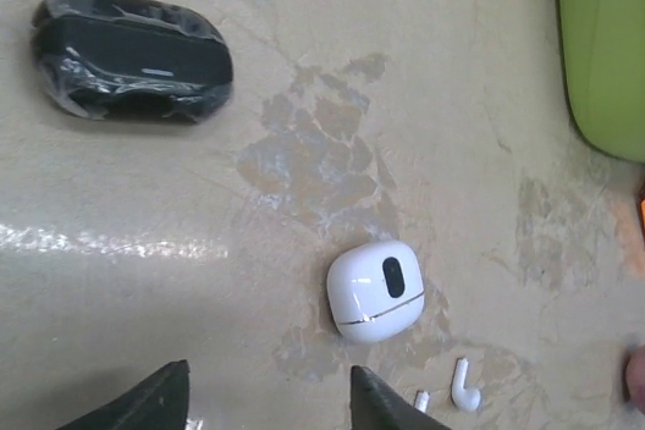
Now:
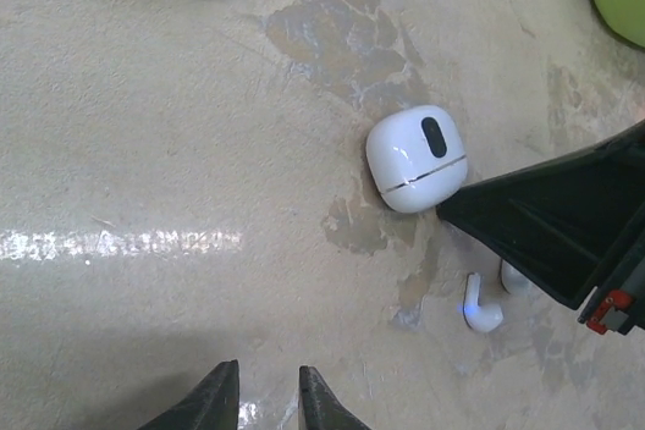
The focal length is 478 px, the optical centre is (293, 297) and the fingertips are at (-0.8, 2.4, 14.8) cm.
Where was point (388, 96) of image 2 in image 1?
[356, 220]
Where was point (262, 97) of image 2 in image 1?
[226, 231]
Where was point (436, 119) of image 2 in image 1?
[398, 258]
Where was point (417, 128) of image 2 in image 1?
[377, 269]
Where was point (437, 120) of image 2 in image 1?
[399, 259]
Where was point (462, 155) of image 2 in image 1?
[419, 293]
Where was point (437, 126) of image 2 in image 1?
[399, 266]
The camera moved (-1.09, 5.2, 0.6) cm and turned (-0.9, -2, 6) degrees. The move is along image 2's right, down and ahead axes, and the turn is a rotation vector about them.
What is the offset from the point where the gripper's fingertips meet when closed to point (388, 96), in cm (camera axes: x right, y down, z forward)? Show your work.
Match in image 1: (356, 220)
Lens distortion: small
Corrected for the turn = (356, 220) rotated by (0.9, 2, -6) degrees = (364, 205)
Parallax in y = 205 - 96 = 109 px
Pixels from centre = 205 - 297 = -92 px
Depth = (focal length · move down - pixels from centre · move ahead) / parallax = (478 · 5.2 - (-92) · 0.6) / 109 = (2485.6 - (-55.2)) / 109 = 2540.8 / 109 = 23.3 cm
Right of the camera = (x - centre x) · depth / focal length = (388 - 293) · 23.3 / 478 = 4.6 cm
Down from the camera = (y - centre y) · depth / focal length = (96 - 297) · 23.3 / 478 = -9.8 cm
Offset = (right, down, depth) - fingertips = (4.6, -9.8, 23.3) - (-0.8, 2.4, 14.8) = (5.4, -12.2, 8.5) cm
Is that point where the fingertips would close? no
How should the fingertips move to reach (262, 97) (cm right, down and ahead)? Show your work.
Match in image 1: (226, 231)
Lens distortion: small
Corrected for the turn = (226, 231) rotated by (0.9, 2, -6) degrees = (236, 230)
Parallax in y = 230 - 97 = 133 px
Pixels from centre = 230 - 297 = -67 px
Depth = (focal length · move down - pixels from centre · move ahead) / parallax = (478 · 5.2 - (-67) · 0.6) / 133 = (2485.6 - (-40.2)) / 133 = 2525.8 / 133 = 19.0 cm
Right of the camera = (x - centre x) · depth / focal length = (262 - 293) · 19.0 / 478 = -1.2 cm
Down from the camera = (y - centre y) · depth / focal length = (97 - 297) · 19.0 / 478 = -7.9 cm
Offset = (right, down, depth) - fingertips = (-1.2, -7.9, 19.0) - (-0.8, 2.4, 14.8) = (-0.4, -10.3, 4.2) cm
Is that point where the fingertips would close? no
